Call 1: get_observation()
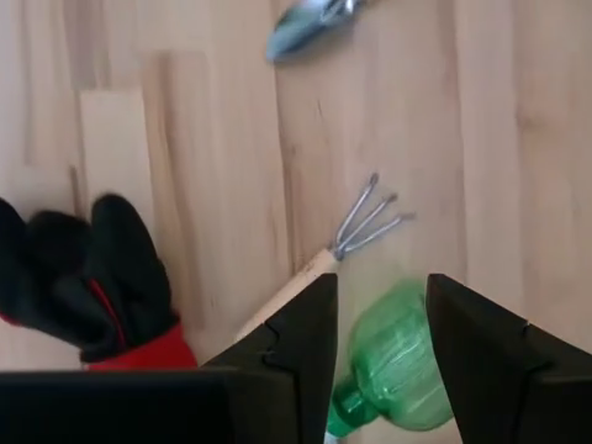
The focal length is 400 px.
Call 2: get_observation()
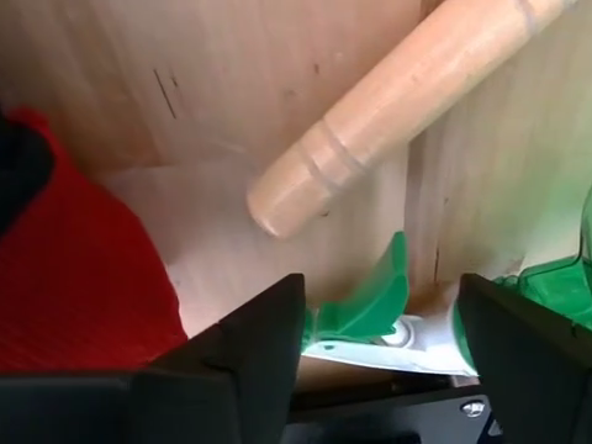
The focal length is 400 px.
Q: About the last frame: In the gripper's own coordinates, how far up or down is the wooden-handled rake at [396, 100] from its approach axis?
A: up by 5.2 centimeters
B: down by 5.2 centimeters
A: A: up by 5.2 centimeters
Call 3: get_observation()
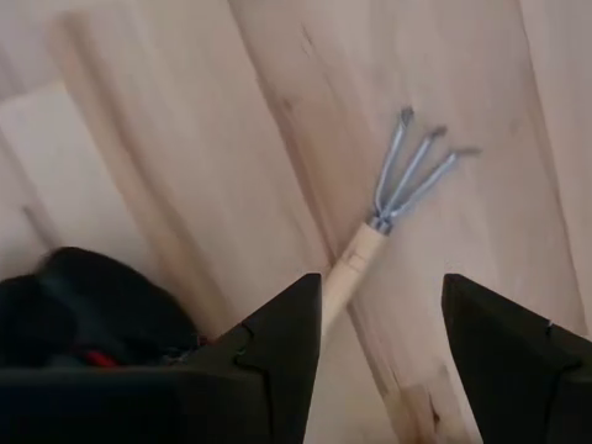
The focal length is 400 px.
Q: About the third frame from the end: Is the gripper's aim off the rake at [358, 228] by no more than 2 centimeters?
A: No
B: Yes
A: A: No
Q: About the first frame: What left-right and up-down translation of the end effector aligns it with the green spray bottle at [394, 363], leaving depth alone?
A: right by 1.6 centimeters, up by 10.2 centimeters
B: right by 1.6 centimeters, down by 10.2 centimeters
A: B: right by 1.6 centimeters, down by 10.2 centimeters
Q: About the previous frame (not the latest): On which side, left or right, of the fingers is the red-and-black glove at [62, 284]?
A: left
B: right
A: A: left
